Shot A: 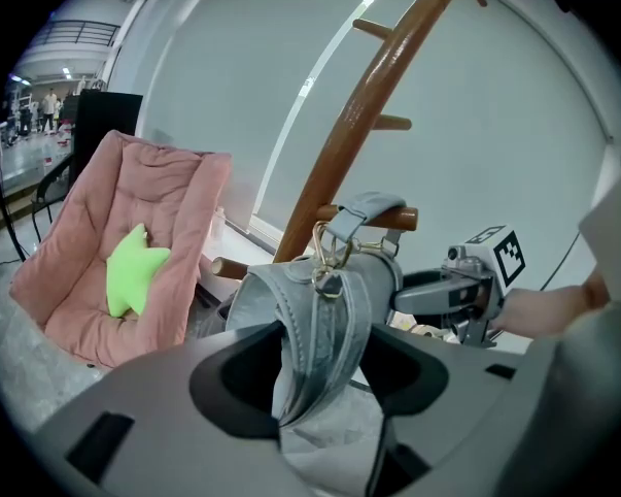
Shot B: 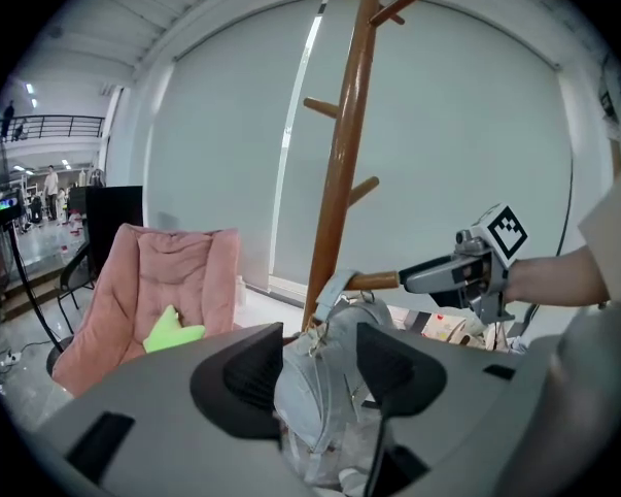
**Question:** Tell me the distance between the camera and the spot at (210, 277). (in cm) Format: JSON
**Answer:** {"value_cm": 58.3}

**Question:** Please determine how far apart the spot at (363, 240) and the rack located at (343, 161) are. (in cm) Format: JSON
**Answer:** {"value_cm": 51.8}

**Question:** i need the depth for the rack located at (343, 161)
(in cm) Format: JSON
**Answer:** {"value_cm": 15.9}

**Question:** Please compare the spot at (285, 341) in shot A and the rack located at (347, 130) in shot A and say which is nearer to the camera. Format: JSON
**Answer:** {"value": "spot at (285, 341) in shot A"}

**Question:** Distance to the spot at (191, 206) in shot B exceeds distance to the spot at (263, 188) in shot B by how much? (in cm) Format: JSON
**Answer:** {"value_cm": 23.5}

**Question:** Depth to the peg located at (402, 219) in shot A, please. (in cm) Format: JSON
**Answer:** {"value_cm": 10.0}

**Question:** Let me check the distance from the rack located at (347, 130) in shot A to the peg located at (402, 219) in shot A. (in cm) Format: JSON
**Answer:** {"value_cm": 9.2}

